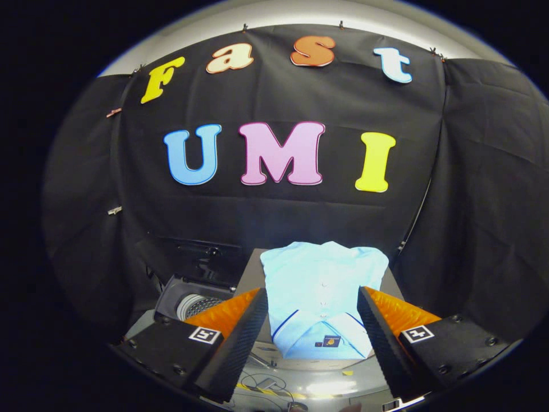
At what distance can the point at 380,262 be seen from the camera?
40.6 cm

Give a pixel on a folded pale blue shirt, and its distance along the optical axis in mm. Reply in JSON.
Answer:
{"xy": [322, 292], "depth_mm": 358}

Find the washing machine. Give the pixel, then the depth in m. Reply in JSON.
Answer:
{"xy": [193, 302], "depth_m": 0.638}

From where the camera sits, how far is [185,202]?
0.916m

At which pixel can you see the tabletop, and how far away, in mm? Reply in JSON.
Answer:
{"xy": [250, 269], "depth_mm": 480}

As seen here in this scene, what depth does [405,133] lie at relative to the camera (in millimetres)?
627

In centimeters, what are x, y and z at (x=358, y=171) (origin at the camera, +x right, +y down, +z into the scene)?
(35.8, -17.6, 74.7)

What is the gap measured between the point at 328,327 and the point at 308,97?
2.816 ft

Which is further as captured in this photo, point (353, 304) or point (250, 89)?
point (250, 89)

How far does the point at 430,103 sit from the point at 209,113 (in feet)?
3.424

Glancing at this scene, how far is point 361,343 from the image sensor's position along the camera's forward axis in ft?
0.689

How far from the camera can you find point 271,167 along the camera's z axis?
802 mm

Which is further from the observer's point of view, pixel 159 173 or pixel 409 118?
pixel 159 173

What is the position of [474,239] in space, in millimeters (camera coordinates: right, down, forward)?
(773, 147, 405)

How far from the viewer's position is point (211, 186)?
34.23 inches

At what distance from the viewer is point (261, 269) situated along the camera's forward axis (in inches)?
18.56

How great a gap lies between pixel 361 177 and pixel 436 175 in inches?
16.00

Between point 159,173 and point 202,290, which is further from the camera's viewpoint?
point 159,173

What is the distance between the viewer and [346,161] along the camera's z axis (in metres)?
0.737

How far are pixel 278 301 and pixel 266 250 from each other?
8.93 inches
